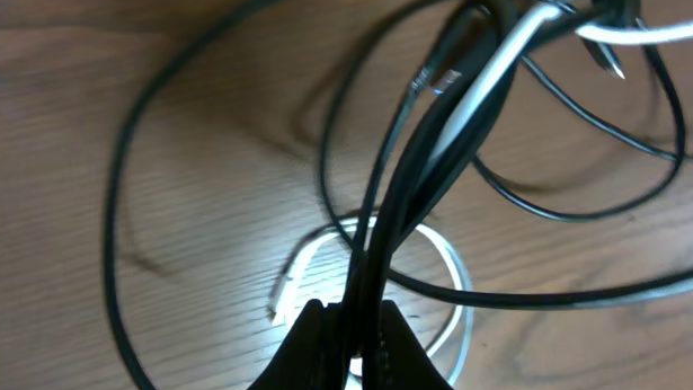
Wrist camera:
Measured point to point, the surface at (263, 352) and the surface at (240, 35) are 0.15 meters apart.
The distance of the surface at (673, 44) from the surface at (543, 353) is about 0.20 meters.
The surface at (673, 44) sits 0.21 meters from the camera.
